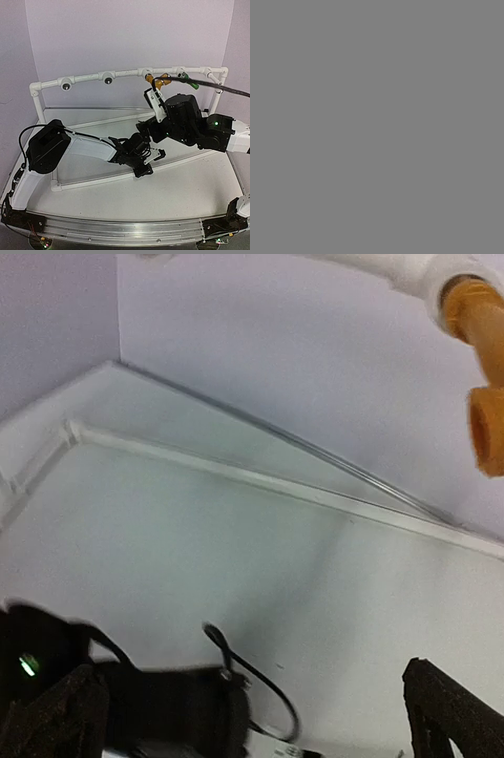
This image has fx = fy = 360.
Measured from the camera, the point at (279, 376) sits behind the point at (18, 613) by 47 cm.
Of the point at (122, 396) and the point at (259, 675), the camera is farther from the point at (122, 396).
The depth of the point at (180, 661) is 37 cm.
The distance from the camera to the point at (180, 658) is 38 cm.
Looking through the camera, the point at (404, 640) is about 43 cm away.
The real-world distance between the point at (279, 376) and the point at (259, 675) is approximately 50 cm.
